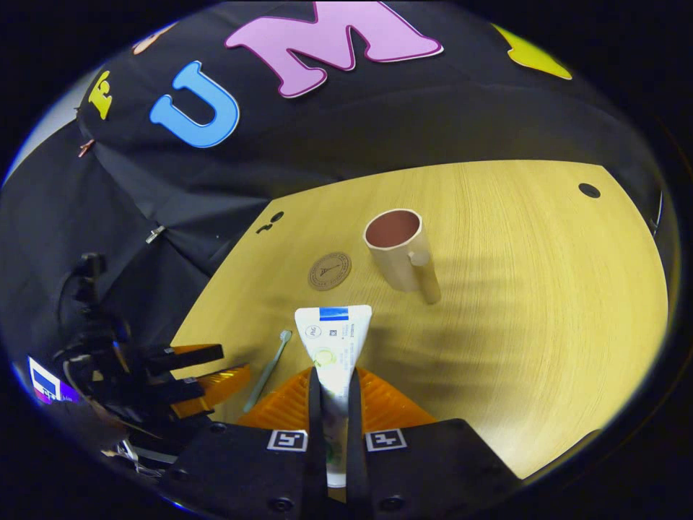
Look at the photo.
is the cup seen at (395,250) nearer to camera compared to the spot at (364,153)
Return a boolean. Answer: true
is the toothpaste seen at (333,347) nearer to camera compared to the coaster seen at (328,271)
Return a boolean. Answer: true
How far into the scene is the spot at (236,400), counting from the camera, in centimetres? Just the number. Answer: 29.3
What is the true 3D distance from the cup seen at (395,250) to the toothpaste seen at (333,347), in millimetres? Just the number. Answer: 164
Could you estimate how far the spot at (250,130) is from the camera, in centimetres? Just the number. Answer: 49.8
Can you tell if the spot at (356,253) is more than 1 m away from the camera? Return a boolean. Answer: false
